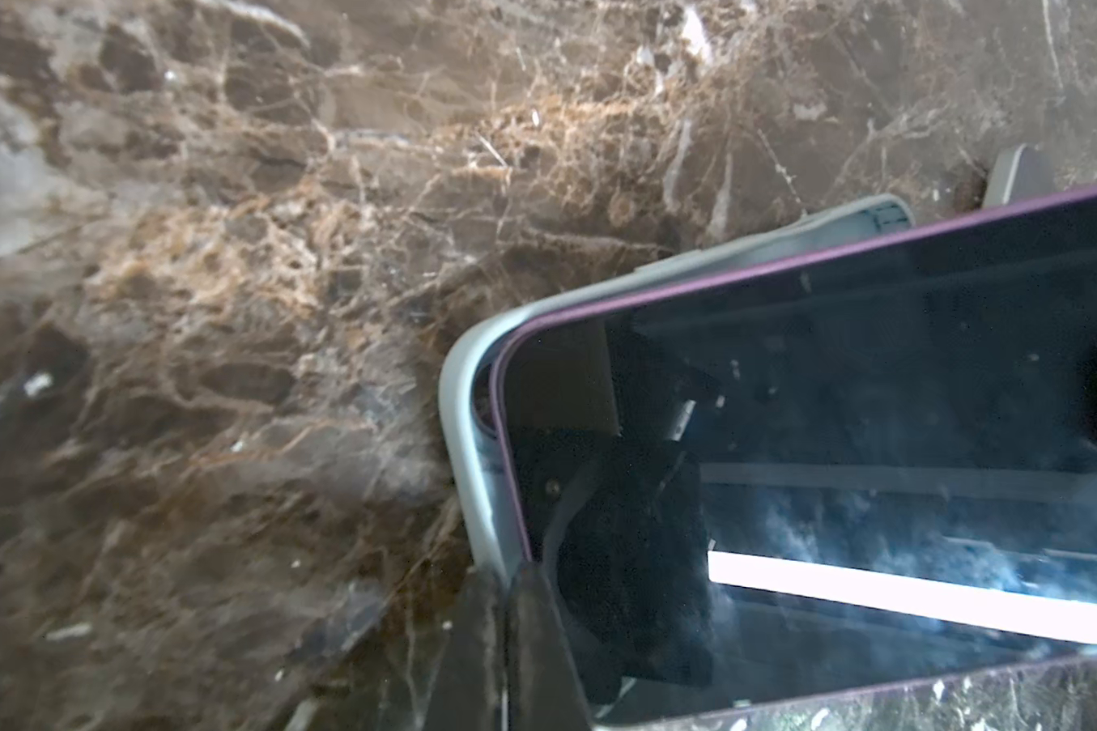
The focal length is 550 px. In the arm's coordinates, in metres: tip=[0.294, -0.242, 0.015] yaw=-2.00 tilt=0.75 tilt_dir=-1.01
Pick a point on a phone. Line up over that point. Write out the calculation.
Phone: pixel (823, 486)
Going straight down, the gripper lands at: (474, 586)
Offset right in the picture ≈ 0.049 m
Offset up in the picture ≈ 0.019 m
Picture right, in the arm's axes = (cos(yaw), sin(yaw)) = (cos(-2.00), sin(-2.00)) = (-0.416, -0.909)
Picture up, in the arm's axes = (-sin(yaw), cos(yaw)) = (0.909, -0.416)
Move = offset right × picture right + offset up × picture up = 0.049 × (-0.416, -0.909) + 0.019 × (0.909, -0.416) = (-0.003, -0.052) m
New position = tip + move = (0.294, -0.242) + (-0.003, -0.052) = (0.291, -0.294) m
Length of the move = √((-0.003)² + (-0.052)²) = 0.052 m
Already lined up (within 0.02 m)? 0.052 ≥ 0.02, so no
